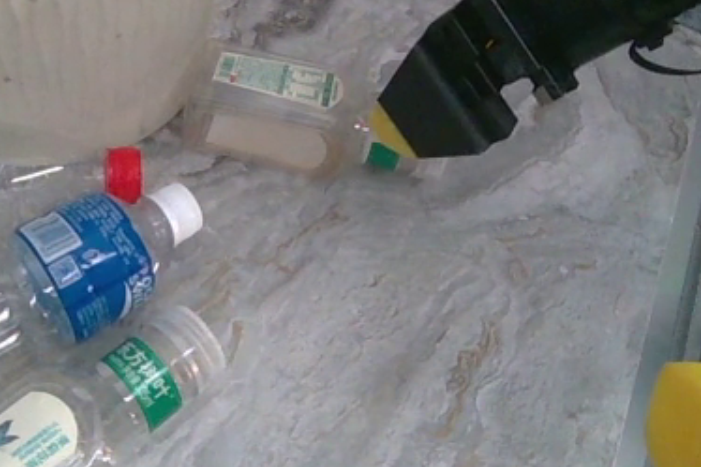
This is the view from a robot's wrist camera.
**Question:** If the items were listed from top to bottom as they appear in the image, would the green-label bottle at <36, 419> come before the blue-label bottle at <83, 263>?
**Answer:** No.

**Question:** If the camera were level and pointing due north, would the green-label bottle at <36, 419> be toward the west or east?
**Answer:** West.

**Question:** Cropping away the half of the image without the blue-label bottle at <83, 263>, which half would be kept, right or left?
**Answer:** Left.

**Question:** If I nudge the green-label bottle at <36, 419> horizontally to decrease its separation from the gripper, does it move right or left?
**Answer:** Right.

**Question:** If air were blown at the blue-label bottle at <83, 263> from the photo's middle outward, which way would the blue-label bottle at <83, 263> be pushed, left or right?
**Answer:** Left.

